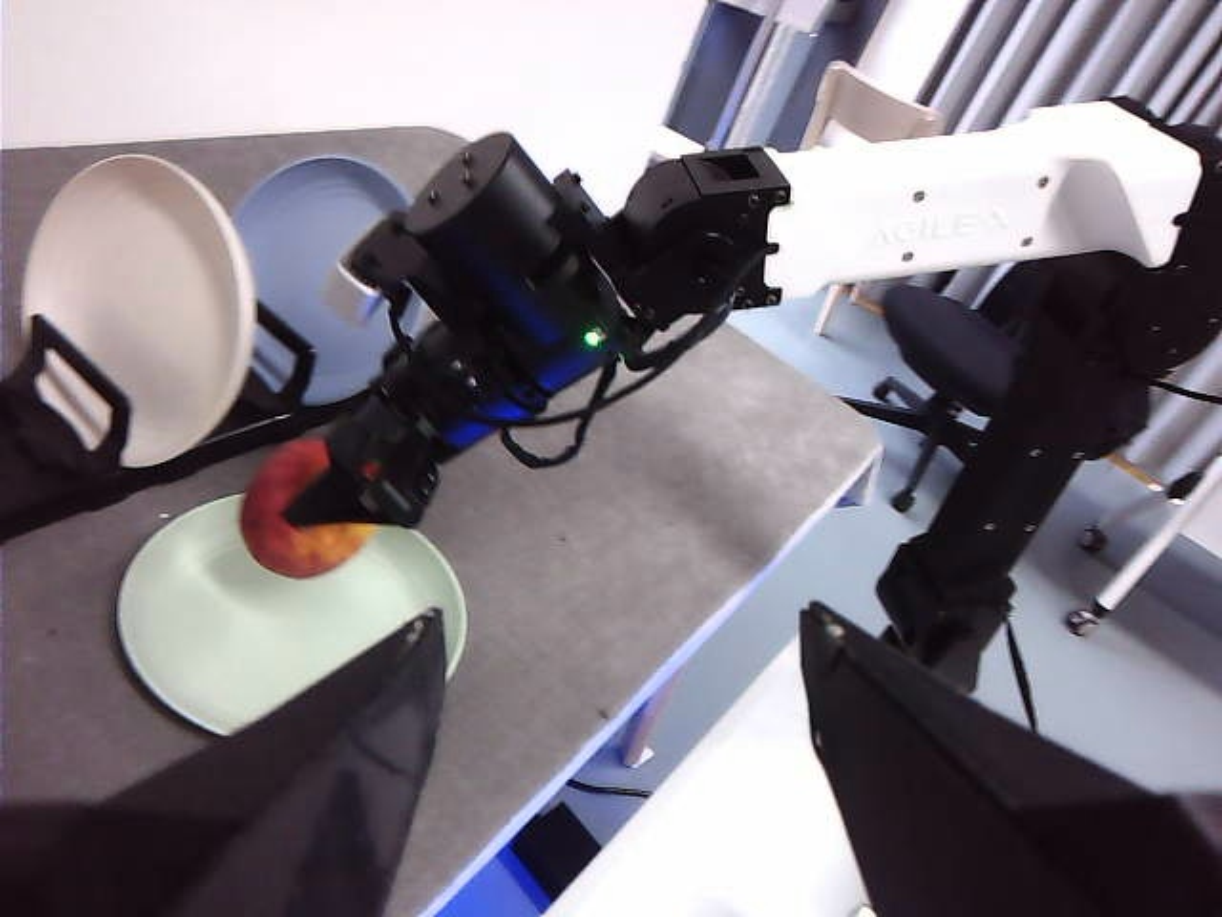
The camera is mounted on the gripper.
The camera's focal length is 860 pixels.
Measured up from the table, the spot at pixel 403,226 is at 29 cm.
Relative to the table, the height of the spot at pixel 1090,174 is 42 cm.
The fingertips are 38 cm off the table.
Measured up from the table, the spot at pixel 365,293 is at 25 cm.
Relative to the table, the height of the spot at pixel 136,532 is 0 cm.
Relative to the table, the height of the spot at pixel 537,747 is 0 cm.
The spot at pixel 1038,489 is 24 cm above the table.
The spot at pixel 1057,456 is 27 cm above the table.
